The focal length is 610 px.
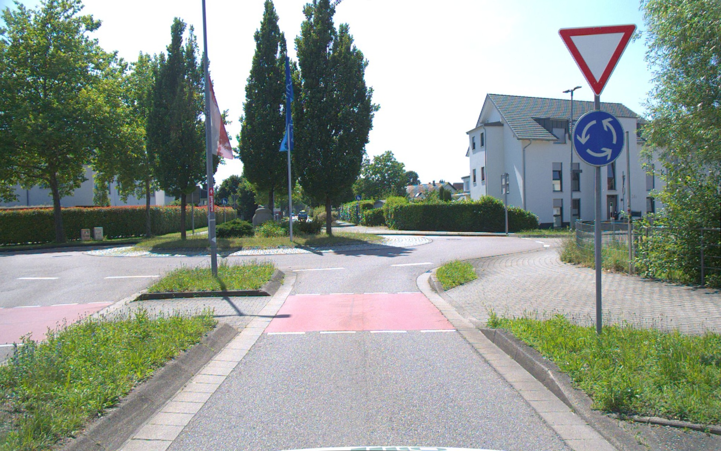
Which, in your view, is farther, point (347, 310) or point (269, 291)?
point (269, 291)

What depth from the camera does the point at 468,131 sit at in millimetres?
56067

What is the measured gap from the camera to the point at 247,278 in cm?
1356

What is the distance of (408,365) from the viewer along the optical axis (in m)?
6.45

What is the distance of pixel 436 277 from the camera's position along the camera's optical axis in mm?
14309

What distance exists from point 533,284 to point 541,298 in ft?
6.31

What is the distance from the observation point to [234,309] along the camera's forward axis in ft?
34.2

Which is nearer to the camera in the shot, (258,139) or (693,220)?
(693,220)

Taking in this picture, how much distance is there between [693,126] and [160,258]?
59.7 feet

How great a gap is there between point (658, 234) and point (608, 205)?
133 ft

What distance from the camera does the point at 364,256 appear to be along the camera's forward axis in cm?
2130

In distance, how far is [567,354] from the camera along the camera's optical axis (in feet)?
19.9

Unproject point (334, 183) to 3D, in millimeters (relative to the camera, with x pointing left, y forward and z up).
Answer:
(1468, 27612, 1667)

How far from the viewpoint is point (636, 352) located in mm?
5586

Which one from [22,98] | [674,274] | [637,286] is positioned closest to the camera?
[637,286]

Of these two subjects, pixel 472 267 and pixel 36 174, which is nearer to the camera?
pixel 472 267

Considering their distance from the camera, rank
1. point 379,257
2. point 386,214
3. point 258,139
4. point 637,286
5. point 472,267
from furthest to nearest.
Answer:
point 386,214, point 258,139, point 379,257, point 472,267, point 637,286

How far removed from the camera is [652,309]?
8.94 metres

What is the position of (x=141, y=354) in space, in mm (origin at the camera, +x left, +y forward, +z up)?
(2125, 5717, -1191)

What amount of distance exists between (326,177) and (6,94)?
2076cm

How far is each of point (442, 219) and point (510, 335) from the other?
37944mm

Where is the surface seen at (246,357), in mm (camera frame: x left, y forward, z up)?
(1404, 7066, -1502)

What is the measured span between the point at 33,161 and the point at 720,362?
149 feet
